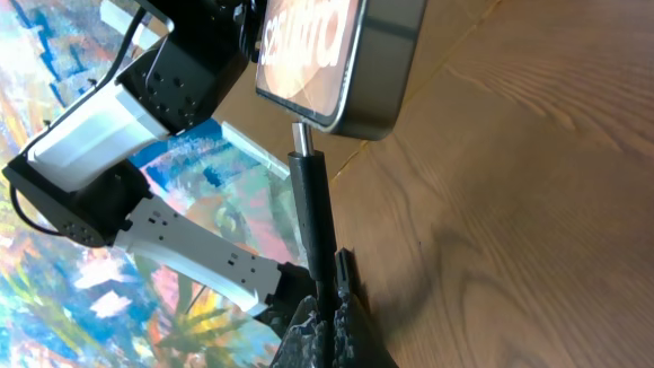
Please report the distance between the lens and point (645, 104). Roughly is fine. ~407 millimeters
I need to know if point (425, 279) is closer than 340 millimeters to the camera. no
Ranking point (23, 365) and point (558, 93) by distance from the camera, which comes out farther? point (23, 365)
